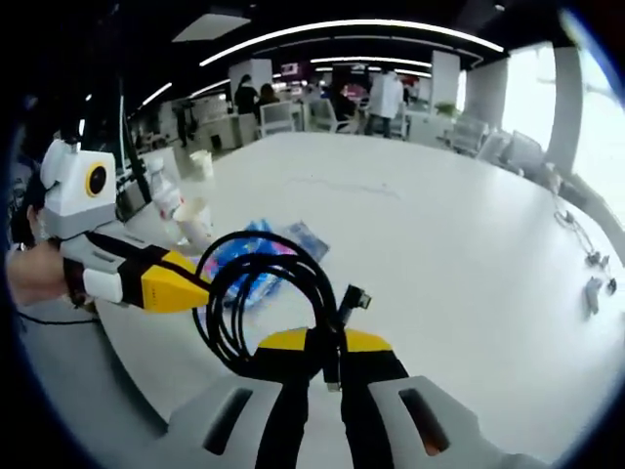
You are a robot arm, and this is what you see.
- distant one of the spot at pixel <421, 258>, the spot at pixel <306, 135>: spot at pixel <306, 135>
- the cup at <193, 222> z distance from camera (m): 0.283
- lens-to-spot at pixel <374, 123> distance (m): 2.333
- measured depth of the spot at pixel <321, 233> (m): 0.359
